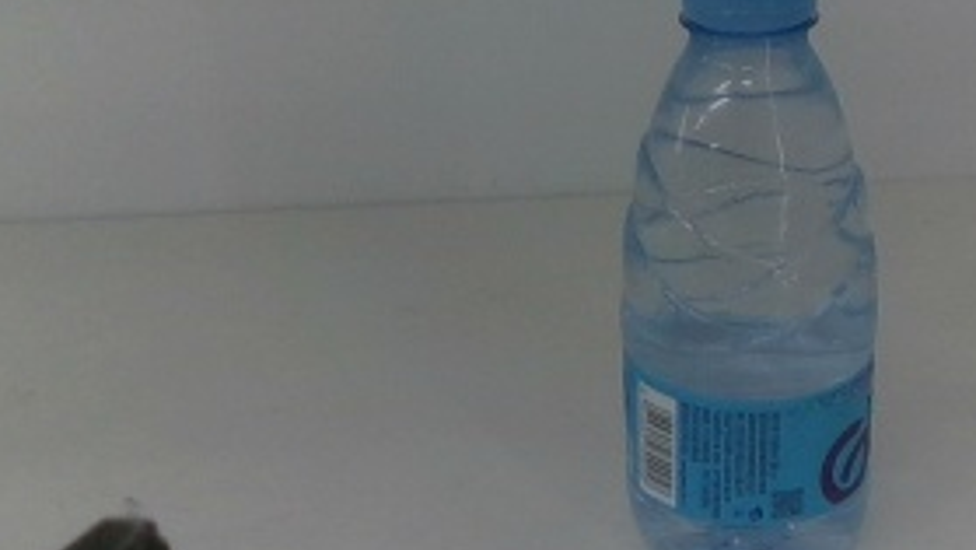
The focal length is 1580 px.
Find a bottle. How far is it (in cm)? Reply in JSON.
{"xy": [746, 299], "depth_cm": 39.0}
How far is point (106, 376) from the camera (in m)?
0.53
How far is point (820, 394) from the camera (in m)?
0.40
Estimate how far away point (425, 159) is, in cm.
65.1
